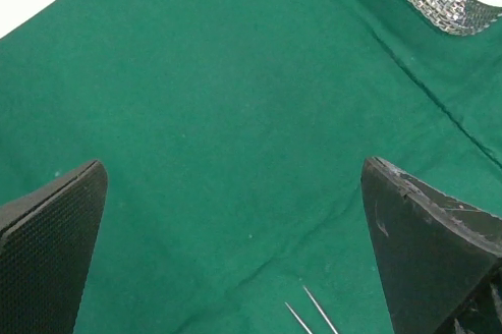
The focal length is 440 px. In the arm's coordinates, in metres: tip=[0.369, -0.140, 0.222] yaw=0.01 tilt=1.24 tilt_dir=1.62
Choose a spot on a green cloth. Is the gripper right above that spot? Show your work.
Green cloth: at (233, 66)
Where the gripper would land: (264, 231)
Error right in the image ~ -0.023 m
Error up in the image ~ 0.137 m
Image right, in the arm's axes = (cos(yaw), sin(yaw)) = (cos(0.01), sin(0.01)) = (1.000, 0.010)
Image up, in the arm's axes = (-sin(yaw), cos(yaw)) = (-0.010, 1.000)
Move = error right * image right + error up * image up = -0.023 * (1.000, 0.010) + 0.137 * (-0.010, 1.000) = (-0.024, 0.137) m
Target = tip + move = (0.369, -0.140) + (-0.024, 0.137) = (0.345, -0.003) m
Length of the move = sqrt((-0.024)**2 + 0.137**2) = 0.139 m
Lined up (within 0.02 m)? 0.139 >= 0.02, so no
